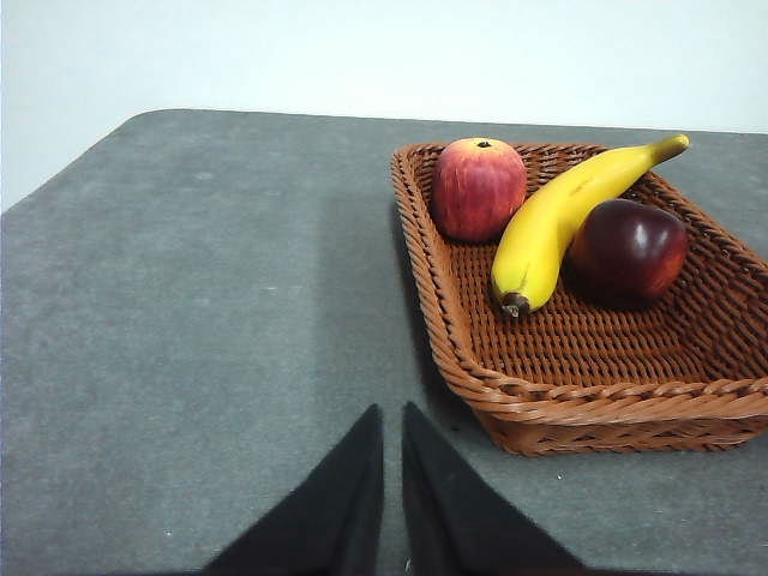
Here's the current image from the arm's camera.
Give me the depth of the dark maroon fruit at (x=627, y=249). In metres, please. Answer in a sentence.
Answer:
From where the picture was taken, the dark maroon fruit at (x=627, y=249) is about 0.32 metres away.
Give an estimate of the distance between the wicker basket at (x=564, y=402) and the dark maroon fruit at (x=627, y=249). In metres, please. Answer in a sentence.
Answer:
The wicker basket at (x=564, y=402) and the dark maroon fruit at (x=627, y=249) are 0.14 metres apart.
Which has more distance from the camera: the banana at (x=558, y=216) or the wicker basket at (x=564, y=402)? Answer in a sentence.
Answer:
Of the wicker basket at (x=564, y=402) and the banana at (x=558, y=216), the more remote from the camera is the banana.
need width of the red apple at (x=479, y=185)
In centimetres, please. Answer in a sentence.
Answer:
From the image, the width of the red apple at (x=479, y=185) is estimated at 7 centimetres.
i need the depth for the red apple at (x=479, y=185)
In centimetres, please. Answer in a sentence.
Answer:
The depth of the red apple at (x=479, y=185) is 38 centimetres.
